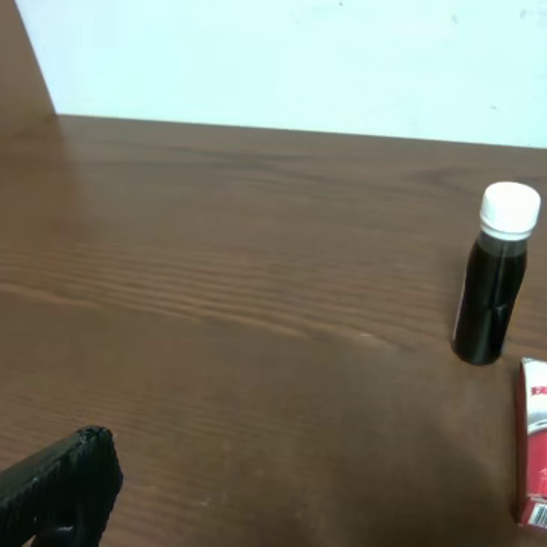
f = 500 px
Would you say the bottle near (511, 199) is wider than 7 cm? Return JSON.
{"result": false}
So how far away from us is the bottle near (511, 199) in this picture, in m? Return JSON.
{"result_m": 0.25}
